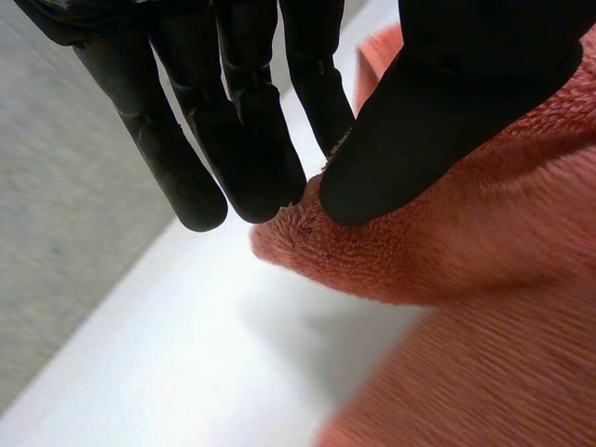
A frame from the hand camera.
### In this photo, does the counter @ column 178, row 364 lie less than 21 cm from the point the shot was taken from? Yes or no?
No

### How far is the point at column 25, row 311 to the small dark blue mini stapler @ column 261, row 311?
I don't see the small dark blue mini stapler anywhere in the frame.

